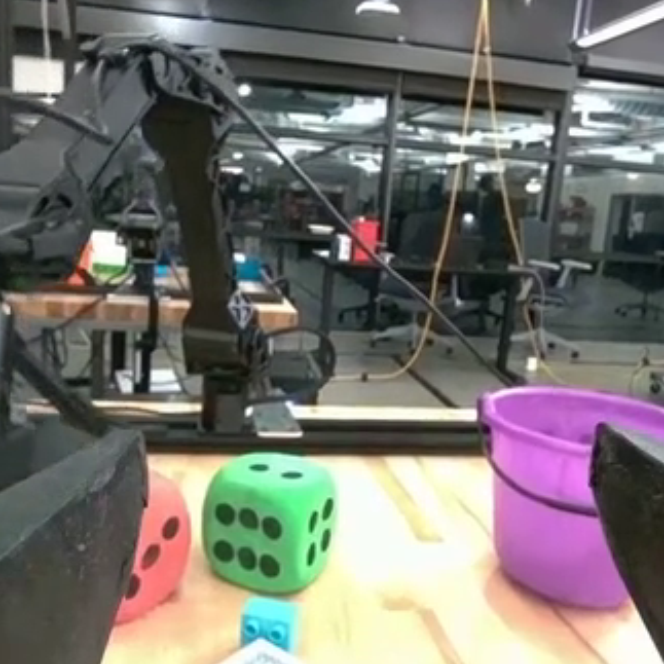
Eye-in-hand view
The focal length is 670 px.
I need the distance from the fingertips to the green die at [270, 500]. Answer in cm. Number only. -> 36.7
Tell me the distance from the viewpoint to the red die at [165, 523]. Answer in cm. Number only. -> 44.6
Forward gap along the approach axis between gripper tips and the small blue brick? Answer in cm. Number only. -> 22.0
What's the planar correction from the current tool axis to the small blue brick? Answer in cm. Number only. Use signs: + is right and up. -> -4.0, -23.2
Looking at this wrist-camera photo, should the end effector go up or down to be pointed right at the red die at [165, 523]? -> down
